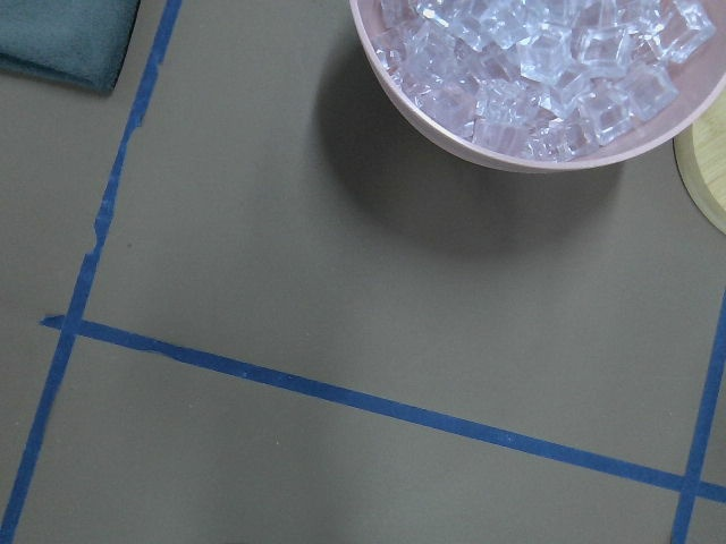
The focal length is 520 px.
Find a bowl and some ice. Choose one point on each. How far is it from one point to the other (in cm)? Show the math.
Bowl: at (699, 78), depth ≈ 26.9 cm
Ice: at (649, 87), depth ≈ 28.5 cm
Gap across the image ≈ 1.7 cm
Depth gap = 28.5 - 26.9 = 1.6 cm
Straight-line distance = √(gap across the image² + depth gap²) = √(1.7² + 1.6²) = 2.3 cm
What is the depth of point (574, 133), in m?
0.28
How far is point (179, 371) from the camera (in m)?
0.33
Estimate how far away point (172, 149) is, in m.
0.34
